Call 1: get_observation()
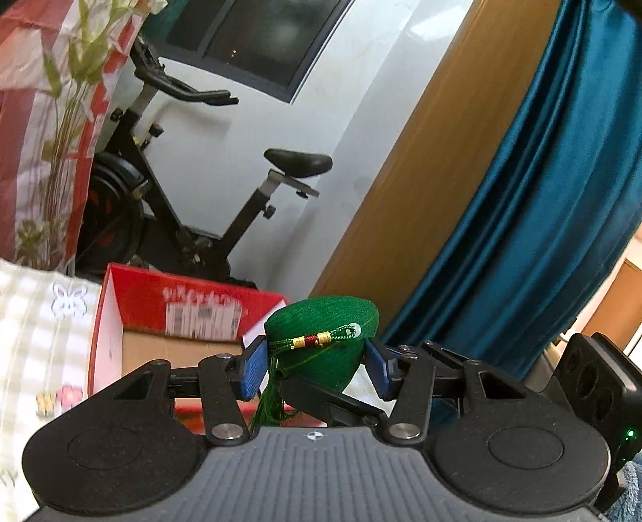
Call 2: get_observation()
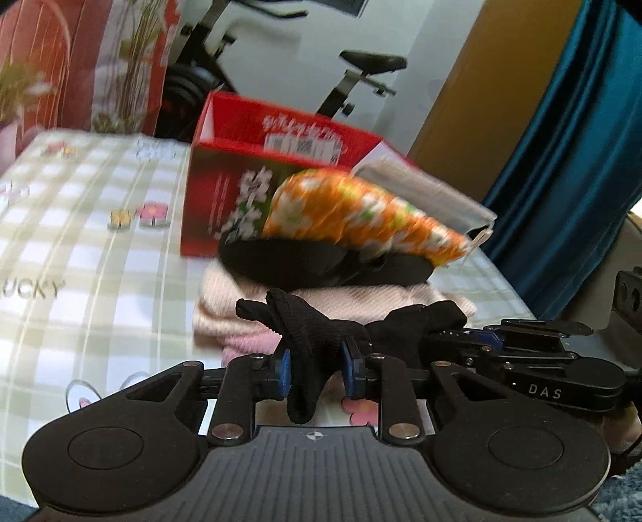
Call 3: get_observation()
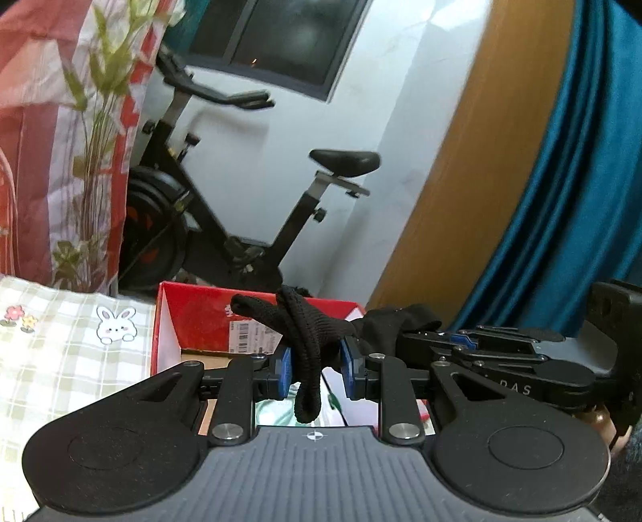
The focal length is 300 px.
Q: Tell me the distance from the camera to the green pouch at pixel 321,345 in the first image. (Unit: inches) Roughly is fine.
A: Depth: 6 inches.
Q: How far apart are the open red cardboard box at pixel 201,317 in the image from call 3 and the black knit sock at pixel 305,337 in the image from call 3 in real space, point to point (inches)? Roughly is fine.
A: I get 12 inches.
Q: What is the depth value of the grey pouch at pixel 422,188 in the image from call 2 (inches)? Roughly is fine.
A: Approximately 9 inches.
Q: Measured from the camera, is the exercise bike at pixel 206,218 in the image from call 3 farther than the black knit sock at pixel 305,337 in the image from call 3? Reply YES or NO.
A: YES
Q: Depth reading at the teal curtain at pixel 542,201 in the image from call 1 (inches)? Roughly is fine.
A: I'd say 25 inches.
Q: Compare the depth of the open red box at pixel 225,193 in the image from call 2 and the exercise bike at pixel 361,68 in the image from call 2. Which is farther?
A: The farther one is the exercise bike.
